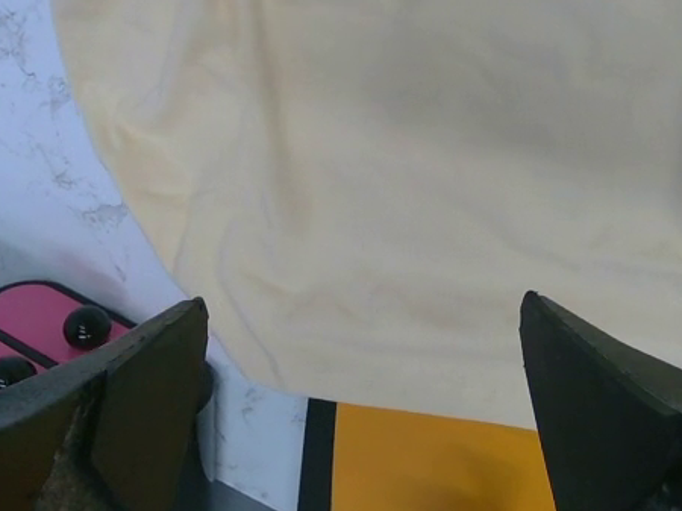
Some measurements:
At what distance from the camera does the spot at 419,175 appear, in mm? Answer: 277
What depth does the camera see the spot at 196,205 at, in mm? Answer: 360
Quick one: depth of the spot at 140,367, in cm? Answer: 10.8
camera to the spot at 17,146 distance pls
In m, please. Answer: 0.419
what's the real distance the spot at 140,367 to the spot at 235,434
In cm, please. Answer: 36.5
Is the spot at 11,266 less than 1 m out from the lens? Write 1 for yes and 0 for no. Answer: 1
